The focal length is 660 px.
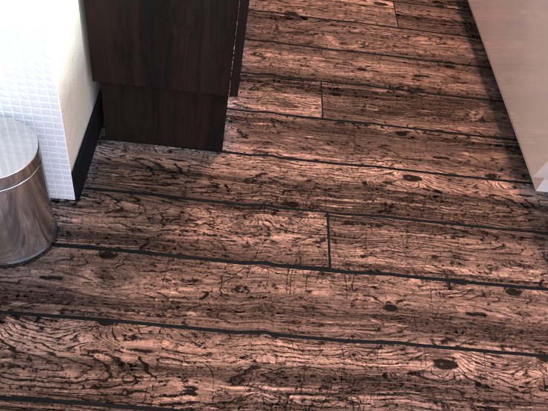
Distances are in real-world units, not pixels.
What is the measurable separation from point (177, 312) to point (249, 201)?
0.40 m

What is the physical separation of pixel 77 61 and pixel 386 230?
0.87m

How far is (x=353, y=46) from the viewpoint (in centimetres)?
238

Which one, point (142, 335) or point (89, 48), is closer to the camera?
point (142, 335)

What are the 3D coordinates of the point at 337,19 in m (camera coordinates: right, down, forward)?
(0.24, -0.69, 2.50)

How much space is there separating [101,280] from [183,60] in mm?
565

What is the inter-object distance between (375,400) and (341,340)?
157 mm

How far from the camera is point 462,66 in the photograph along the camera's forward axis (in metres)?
2.37

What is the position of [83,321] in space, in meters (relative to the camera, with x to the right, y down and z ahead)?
(-0.41, 0.25, 1.41)

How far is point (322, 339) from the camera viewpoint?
1461 mm

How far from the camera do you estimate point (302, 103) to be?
82.1 inches

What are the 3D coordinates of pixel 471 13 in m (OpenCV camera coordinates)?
(0.79, -0.76, 2.68)

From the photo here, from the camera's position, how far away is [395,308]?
5.08ft

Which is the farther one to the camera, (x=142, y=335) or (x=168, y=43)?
(x=168, y=43)

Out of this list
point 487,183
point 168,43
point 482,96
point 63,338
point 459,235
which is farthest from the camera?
point 482,96

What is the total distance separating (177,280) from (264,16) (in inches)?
50.5

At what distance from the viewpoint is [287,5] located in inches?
99.6

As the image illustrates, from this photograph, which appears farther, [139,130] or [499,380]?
[139,130]

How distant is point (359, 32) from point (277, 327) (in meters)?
1.37

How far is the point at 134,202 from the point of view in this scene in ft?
5.52

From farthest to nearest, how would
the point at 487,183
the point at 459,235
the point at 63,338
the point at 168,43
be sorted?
1. the point at 487,183
2. the point at 459,235
3. the point at 168,43
4. the point at 63,338

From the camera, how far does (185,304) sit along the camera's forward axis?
1.48 meters

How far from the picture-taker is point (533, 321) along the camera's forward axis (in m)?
1.57
